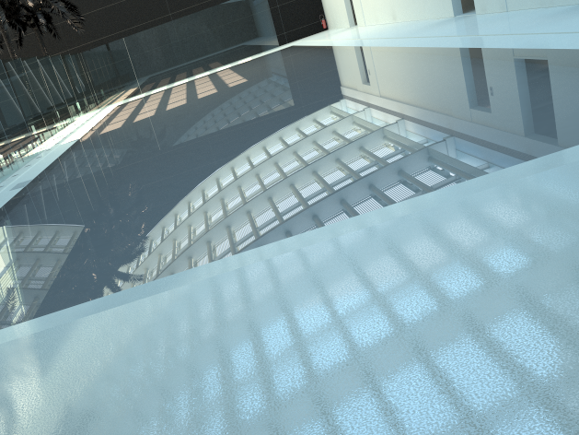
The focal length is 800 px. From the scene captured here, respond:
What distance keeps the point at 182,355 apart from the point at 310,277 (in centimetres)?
107

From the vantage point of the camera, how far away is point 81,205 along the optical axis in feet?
38.0

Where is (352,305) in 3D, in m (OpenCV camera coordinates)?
(0.34, 0.47, 4.38)

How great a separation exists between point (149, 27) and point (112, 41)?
1.94 metres

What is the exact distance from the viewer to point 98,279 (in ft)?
22.6

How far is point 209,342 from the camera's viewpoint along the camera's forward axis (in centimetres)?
444

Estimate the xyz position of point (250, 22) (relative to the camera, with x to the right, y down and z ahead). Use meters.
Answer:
(-1.95, -9.01, 41.65)

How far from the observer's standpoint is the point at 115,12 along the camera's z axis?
4205cm

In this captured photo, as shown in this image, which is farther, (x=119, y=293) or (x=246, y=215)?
(x=246, y=215)

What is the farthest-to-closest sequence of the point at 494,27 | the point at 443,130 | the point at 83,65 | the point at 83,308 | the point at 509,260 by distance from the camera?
the point at 83,65
the point at 494,27
the point at 443,130
the point at 83,308
the point at 509,260

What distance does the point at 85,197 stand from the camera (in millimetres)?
12199

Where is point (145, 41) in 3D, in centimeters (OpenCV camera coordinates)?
(-696, -824, 4117)

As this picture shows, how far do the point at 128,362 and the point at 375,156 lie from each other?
4.56m

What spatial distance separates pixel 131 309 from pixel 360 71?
1275 centimetres

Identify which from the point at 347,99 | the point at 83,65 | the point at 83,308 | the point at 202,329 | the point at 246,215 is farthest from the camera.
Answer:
the point at 83,65

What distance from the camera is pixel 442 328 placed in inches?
148

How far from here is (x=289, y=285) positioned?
5.04 metres

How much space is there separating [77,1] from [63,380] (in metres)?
39.9

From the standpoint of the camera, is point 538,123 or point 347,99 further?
point 347,99

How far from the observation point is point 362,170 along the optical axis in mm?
7969

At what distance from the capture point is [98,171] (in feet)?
49.1

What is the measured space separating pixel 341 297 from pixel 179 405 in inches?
49.3

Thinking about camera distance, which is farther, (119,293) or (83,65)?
(83,65)
